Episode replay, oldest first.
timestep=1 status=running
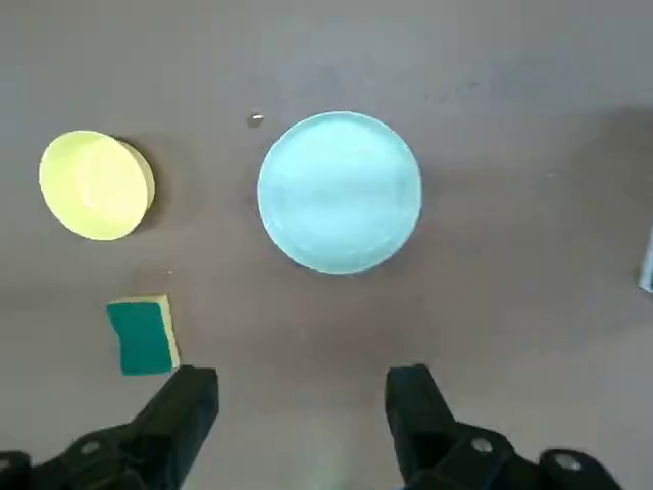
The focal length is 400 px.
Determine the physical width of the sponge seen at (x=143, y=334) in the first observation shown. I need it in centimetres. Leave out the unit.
7.1
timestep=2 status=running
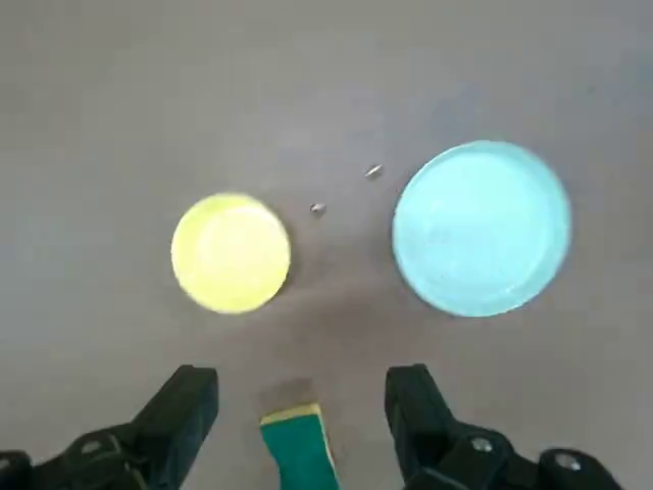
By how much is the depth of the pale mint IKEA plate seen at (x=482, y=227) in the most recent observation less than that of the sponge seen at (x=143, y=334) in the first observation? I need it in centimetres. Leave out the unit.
7.2
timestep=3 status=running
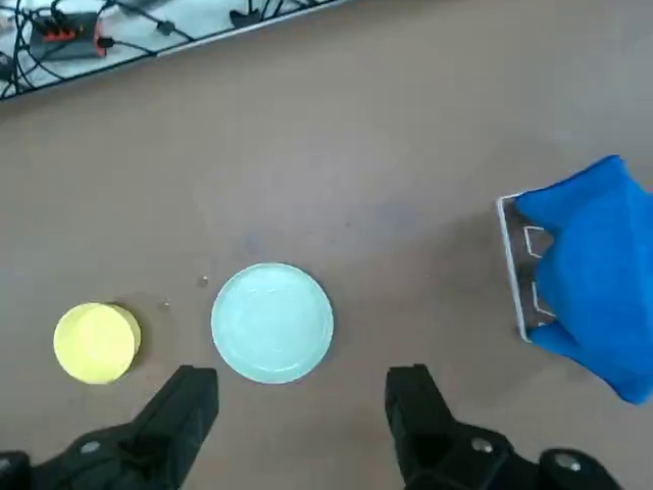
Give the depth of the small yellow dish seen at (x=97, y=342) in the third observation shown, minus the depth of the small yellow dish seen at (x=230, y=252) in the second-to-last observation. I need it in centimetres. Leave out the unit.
18.0
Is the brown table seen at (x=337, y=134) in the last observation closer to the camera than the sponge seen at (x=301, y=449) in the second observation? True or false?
false
